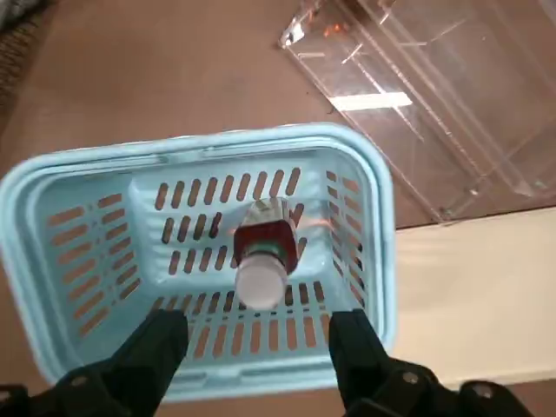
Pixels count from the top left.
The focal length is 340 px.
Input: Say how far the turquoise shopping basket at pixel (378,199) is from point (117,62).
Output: 14.0 in
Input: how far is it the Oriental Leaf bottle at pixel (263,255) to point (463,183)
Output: 12.5 in
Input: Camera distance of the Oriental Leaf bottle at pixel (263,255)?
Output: 10.5 in
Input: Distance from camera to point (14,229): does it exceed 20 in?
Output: no
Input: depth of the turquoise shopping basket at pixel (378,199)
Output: 10.6 in
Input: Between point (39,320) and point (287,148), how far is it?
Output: 10.3 in
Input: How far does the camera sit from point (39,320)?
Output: 11.4 in
